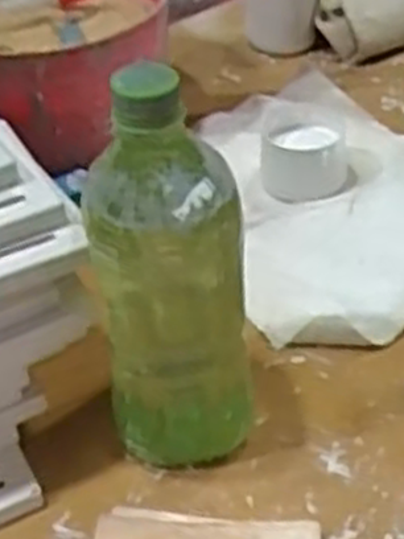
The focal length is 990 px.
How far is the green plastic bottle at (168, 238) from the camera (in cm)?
49.1
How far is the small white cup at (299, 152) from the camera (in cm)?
73.8
